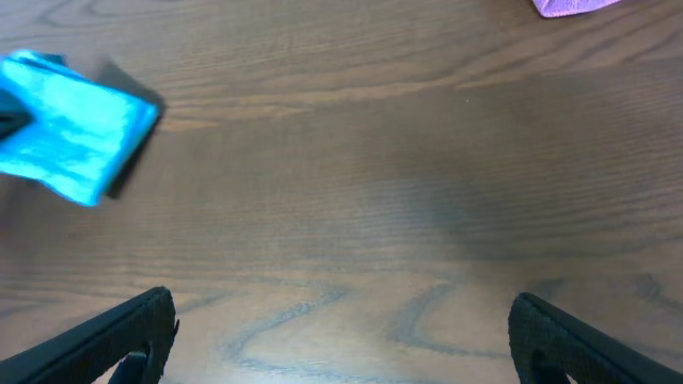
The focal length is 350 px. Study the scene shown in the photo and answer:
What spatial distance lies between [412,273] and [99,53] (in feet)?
1.631

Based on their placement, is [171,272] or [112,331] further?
[171,272]

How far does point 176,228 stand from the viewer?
33.5 centimetres

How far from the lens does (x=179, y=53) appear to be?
430mm

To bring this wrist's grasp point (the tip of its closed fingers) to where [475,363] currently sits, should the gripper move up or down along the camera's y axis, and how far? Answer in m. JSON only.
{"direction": "down", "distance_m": 0.086}

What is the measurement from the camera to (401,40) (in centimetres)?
36.2

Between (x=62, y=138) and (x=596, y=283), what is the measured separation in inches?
19.45

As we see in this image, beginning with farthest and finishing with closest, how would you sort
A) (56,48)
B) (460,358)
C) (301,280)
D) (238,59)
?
(56,48), (238,59), (301,280), (460,358)

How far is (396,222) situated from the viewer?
0.291 m

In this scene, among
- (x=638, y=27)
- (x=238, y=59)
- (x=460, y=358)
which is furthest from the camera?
(x=238, y=59)

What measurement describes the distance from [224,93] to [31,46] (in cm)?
36.3

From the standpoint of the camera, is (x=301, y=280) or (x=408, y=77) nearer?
(x=301, y=280)

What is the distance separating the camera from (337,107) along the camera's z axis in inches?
13.68

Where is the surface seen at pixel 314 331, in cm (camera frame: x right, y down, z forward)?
(-1.9, 11.1, 27.2)

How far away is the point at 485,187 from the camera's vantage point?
28.6cm

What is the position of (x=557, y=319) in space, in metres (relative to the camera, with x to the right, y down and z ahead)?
(0.048, 0.028, 0.075)

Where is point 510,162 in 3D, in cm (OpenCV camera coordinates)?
(14.4, -2.3, 28.9)

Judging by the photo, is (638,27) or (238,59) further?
(238,59)

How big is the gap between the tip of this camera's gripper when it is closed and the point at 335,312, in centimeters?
19.0

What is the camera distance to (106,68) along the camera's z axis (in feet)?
1.480

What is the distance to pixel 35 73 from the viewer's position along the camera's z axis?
35.3cm

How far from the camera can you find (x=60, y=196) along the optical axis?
15.09 inches

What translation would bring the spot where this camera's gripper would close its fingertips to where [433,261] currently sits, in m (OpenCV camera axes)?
(0.075, 0.021, 0.178)

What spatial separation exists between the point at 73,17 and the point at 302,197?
1.619ft

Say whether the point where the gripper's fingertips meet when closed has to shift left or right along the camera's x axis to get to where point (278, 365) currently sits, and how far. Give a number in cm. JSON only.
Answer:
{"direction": "left", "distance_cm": 4.7}

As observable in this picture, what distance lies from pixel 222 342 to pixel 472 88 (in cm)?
31.6

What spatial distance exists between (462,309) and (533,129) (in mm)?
165
